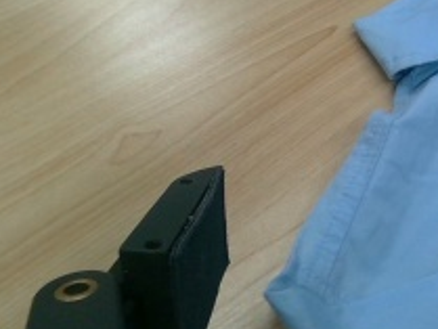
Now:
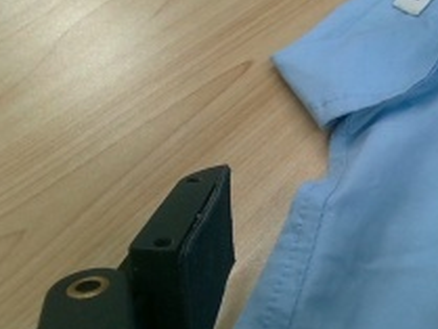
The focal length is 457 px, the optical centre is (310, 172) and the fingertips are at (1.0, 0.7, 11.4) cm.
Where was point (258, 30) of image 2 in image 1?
[342, 4]
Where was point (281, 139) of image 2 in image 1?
[358, 85]
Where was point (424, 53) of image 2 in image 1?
out of view
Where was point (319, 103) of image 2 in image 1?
[390, 58]
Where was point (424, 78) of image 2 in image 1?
out of view
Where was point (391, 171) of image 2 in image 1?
out of view
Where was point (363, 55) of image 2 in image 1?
[428, 26]
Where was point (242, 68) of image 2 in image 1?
[328, 31]
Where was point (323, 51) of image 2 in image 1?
[396, 21]
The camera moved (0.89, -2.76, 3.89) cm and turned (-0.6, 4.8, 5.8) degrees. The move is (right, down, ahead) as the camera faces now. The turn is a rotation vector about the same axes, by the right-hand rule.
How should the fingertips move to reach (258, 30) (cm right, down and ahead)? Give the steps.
Match in image 1: (342, 4)
Lens distortion: small
Corrected for the turn = (342, 4) rotated by (0.6, -4.8, -5.8) degrees = (286, -2)
Shift in y = -2 − 30 = -32 px
Pixels from centre = -2 − 172 = -174 px
Depth = (focal length × move down − pixels from centre × move ahead) ÷ shift = (457 × (-2.76) − (-174) × 3.89) ÷ (-32) = (-1261.32 − (-676.86)) ÷ (-32) = -584.46 ÷ (-32) = 18.3 cm
Right of the camera = (x − centre x) × depth ÷ focal length = (258 − 310) × 18.3 ÷ 457 = -2.1 cm
Down from the camera = (y − centre y) × depth ÷ focal length = (30 − 172) × 18.3 ÷ 457 = -5.7 cm
Offset = (right, down, depth) − fingertips = (-2.1, -5.7, 18.3) − (1.0, 0.7, 11.4) = (-3.1, -6.4, 6.9) cm
Between the fingers? no
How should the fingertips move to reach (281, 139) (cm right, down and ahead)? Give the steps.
Match in image 1: (358, 85)
Lens distortion: small
Corrected for the turn = (358, 85) rotated by (0.6, -4.8, -5.8) degrees = (310, 78)
Shift in y = 78 − 139 = -61 px
Pixels from centre = 78 − 172 = -94 px
Depth = (focal length × move down − pixels from centre × move ahead) ÷ shift = (457 × (-2.76) − (-94) × 3.89) ÷ (-61) = (-1261.32 − (-365.66)) ÷ (-61) = -895.66 ÷ (-61) = 14.7 cm
Right of the camera = (x − centre x) × depth ÷ focal length = (281 − 310) × 14.7 ÷ 457 = -0.9 cm
Down from the camera = (y − centre y) × depth ÷ focal length = (139 − 172) × 14.7 ÷ 457 = -1.1 cm
Offset = (right, down, depth) − fingertips = (-0.9, -1.1, 14.7) − (1.0, 0.7, 11.4) = (-1.9, -1.8, 3.3) cm
Between the fingers? no
